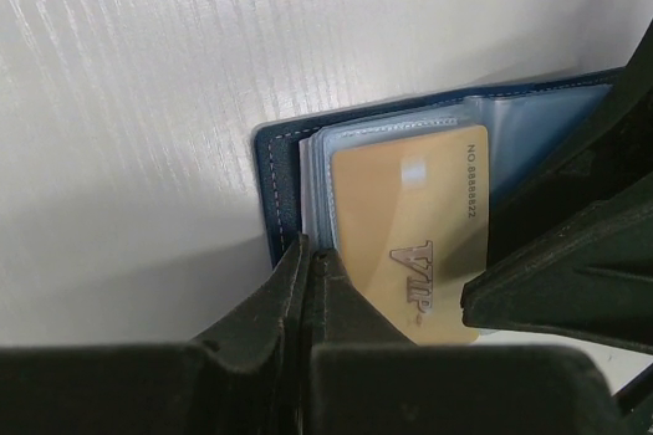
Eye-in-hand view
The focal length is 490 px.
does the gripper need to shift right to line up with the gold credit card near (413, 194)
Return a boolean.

true

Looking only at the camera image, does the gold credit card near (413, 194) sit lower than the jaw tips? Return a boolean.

false

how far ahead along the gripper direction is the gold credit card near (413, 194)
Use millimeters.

around 16 mm

